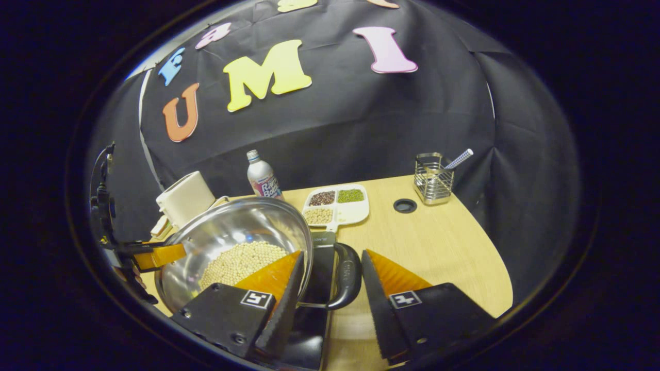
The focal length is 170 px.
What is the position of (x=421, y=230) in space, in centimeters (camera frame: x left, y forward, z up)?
(-16.8, 26.8, -8.6)

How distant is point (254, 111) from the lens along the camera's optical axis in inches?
20.21

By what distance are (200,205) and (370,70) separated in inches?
32.59

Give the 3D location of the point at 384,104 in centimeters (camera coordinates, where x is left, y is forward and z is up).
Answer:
(-17.5, 46.0, 32.1)

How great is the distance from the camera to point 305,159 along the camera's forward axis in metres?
0.600

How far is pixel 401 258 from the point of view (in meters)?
0.225

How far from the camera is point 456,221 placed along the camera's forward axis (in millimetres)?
253

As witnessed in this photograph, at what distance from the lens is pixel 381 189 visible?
0.427 meters

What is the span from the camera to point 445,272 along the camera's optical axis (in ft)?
0.564

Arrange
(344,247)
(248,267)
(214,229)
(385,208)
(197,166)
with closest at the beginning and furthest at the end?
(344,247) → (248,267) → (214,229) → (385,208) → (197,166)

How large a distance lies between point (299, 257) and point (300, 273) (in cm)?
1.9

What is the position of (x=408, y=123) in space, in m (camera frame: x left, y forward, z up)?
(-0.263, 0.483, 0.256)

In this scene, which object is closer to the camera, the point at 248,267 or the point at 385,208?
the point at 248,267

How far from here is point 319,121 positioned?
522 millimetres

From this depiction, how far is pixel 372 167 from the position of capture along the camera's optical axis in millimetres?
587

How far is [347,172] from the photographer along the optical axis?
23.98 inches

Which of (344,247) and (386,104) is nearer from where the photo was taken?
(344,247)

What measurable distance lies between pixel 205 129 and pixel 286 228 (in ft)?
2.254

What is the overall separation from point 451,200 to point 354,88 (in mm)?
476

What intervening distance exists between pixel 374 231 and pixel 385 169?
0.357 metres

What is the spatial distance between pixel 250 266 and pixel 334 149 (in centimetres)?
48.8

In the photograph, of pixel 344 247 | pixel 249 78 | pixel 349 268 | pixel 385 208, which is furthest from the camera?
pixel 249 78

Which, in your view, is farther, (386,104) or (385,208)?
(386,104)
